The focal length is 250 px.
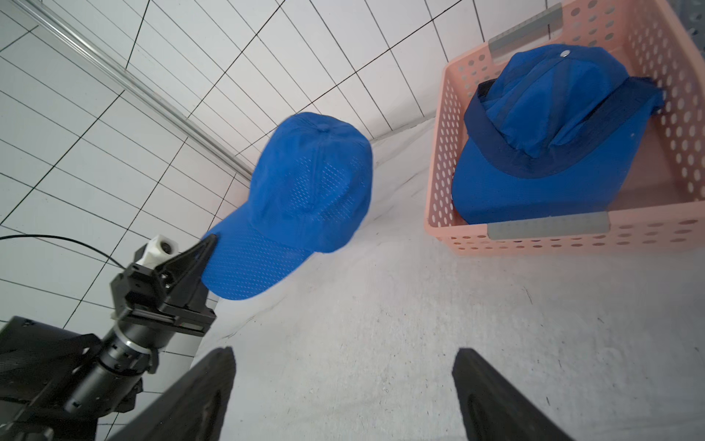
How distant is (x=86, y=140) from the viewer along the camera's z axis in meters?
0.58

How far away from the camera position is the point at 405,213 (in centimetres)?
42.1

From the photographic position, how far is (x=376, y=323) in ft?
1.17

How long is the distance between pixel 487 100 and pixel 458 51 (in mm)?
118

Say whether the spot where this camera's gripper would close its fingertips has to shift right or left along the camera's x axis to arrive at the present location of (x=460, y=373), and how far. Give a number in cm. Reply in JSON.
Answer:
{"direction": "right", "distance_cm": 4.3}

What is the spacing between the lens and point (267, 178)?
0.780ft

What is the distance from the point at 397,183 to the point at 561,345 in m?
0.31

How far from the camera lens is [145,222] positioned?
639 mm

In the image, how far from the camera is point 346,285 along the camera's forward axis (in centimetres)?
42.7

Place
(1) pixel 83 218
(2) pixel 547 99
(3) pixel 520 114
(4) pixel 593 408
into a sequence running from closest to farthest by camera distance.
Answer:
(4) pixel 593 408 < (2) pixel 547 99 < (3) pixel 520 114 < (1) pixel 83 218

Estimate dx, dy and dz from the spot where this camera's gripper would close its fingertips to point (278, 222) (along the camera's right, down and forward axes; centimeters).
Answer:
(-6.4, -4.9, 15.0)

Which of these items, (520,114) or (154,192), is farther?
(154,192)

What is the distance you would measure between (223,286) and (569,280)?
35.1 centimetres

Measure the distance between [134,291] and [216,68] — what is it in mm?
515

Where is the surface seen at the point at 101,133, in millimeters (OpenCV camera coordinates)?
(-585, -197, 599)

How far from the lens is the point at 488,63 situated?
1.218ft

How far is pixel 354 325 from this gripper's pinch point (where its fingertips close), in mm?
302

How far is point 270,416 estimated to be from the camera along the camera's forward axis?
1.315 ft

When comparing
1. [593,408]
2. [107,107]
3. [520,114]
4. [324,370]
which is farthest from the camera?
[107,107]

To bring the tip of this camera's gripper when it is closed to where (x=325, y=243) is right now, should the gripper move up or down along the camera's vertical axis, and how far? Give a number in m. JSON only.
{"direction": "up", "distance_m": 0.030}

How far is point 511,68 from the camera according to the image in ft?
1.06

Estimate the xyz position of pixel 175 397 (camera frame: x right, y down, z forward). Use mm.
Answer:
(-47, 46, 69)

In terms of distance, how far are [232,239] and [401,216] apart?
0.27 m

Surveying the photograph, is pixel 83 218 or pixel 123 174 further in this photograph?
pixel 123 174

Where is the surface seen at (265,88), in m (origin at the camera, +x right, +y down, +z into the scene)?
(-0.181, -0.289, 0.580)

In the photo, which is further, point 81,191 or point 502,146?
point 81,191

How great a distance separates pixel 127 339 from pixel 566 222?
1.357ft
